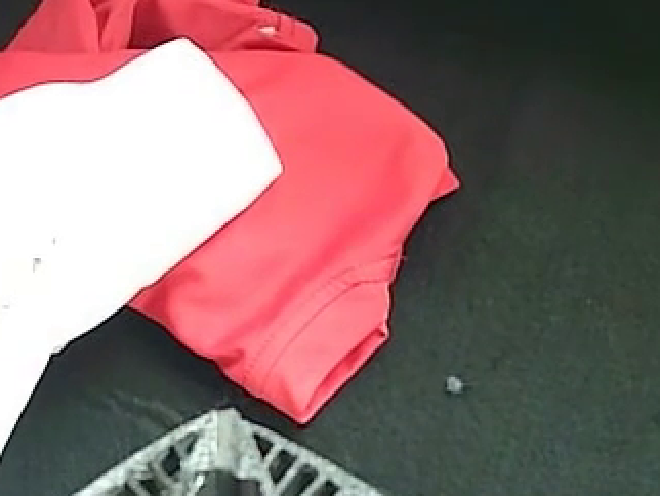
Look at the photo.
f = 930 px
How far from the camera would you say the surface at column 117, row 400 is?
~0.410 m
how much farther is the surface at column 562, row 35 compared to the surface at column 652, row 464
~0.088 m
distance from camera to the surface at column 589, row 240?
~0.378 m
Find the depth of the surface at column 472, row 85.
~0.426 m
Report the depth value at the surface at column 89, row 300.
~0.370 m
